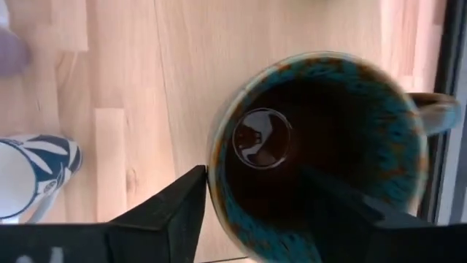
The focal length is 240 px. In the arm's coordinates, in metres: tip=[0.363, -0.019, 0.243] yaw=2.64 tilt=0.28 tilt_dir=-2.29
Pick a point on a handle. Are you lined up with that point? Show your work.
Handle: at (438, 106)
Where the gripper would land: (240, 151)
Error right in the image ≈ 0.089 m
Error up in the image ≈ 0.032 m
Image right, in the arm's axes = (cos(yaw), sin(yaw)) = (cos(2.64), sin(2.64)) = (-0.877, 0.481)
Image up, in the arm's axes = (-sin(yaw), cos(yaw)) = (-0.481, -0.877)
Move = error right × image right + error up × image up = 0.089 × (-0.877, 0.481) + 0.032 × (-0.481, -0.877) = (-0.093, 0.015) m
New position = tip + move = (0.363, -0.019) + (-0.093, 0.015) = (0.270, -0.004) m
Length of the move = √((-0.093)² + 0.015²) = 0.094 m
Lined up (within 0.02 m)? 0.094 ≥ 0.02, so no
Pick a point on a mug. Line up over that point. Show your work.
Mug: at (41, 158)
Where the gripper would land: (240, 151)
Error right in the image ≈ -0.208 m
Error up in the image ≈ -0.022 m
Image right, in the arm's axes = (cos(yaw), sin(yaw)) = (cos(2.64), sin(2.64)) = (-0.877, 0.481)
Image up, in the arm's axes = (-sin(yaw), cos(yaw)) = (-0.481, -0.877)
Move = error right × image right + error up × image up = -0.208 × (-0.877, 0.481) + (-0.022) × (-0.481, -0.877) = (0.193, -0.081) m
New position = tip + move = (0.363, -0.019) + (0.193, -0.081) = (0.556, -0.100) m
Length of the move = √(0.193² + (-0.081)²) = 0.209 m
Lined up already (within 0.02 m)? 0.209 ≥ 0.02, so no
